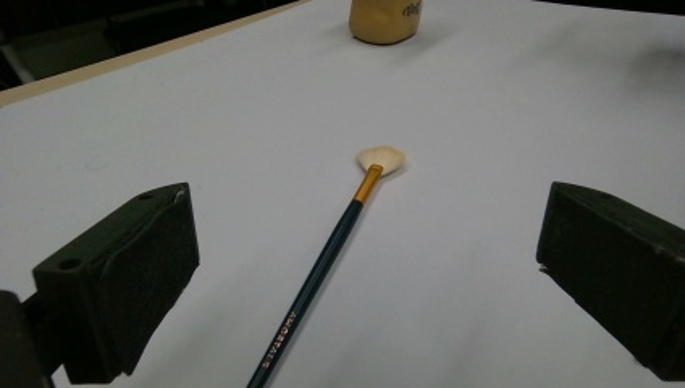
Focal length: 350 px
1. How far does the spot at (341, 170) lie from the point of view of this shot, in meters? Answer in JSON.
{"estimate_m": 0.220}
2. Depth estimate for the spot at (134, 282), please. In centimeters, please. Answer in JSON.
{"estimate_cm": 6.6}
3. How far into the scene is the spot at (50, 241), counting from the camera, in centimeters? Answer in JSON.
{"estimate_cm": 17.5}
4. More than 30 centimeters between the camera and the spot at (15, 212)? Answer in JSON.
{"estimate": false}
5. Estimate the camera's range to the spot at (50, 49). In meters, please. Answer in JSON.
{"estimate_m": 1.296}
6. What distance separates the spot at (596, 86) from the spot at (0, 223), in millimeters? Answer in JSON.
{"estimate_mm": 437}
